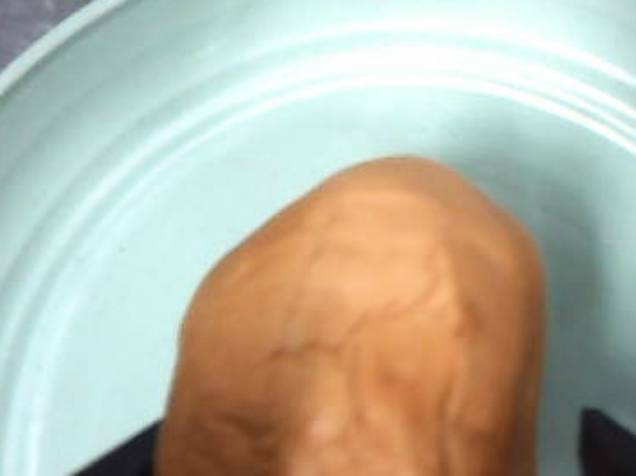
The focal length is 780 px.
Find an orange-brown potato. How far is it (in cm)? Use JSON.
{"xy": [343, 466], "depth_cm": 9.2}
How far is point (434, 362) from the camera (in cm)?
9.5
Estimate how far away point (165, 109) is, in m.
0.16
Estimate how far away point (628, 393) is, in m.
0.14
